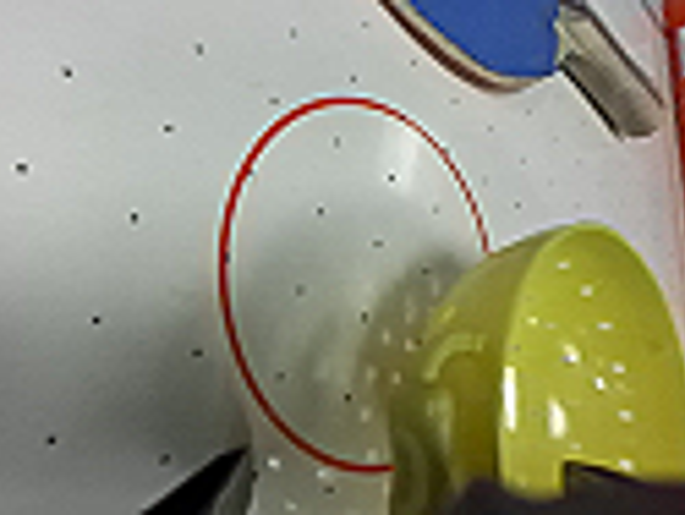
For the yellow-green bowl located at 556,369 versus the surface at 600,117, closer to the camera is the yellow-green bowl located at 556,369.
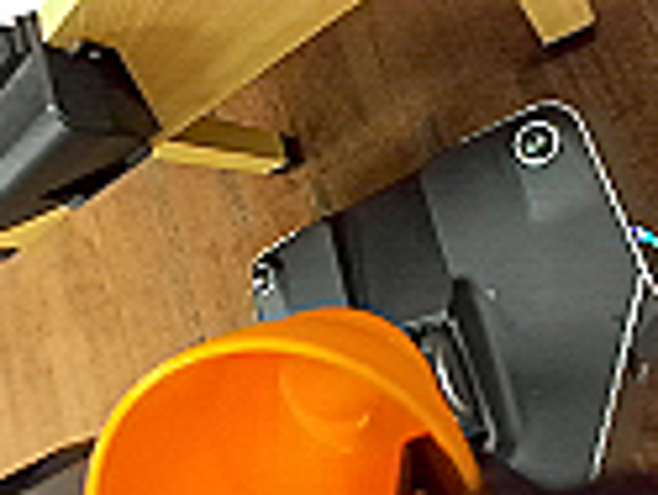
For the surface at 592,223 versus the orange bowl located at 271,408, closer to the camera is the orange bowl located at 271,408.
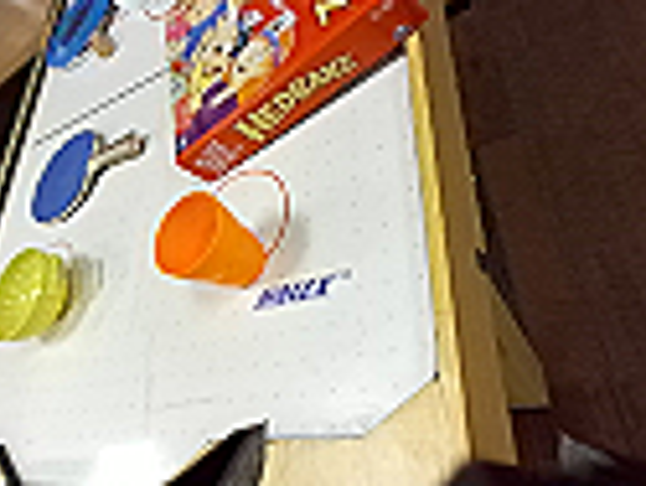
For the surface at 545,49 versus the surface at 255,447, closer to the camera is the surface at 255,447.
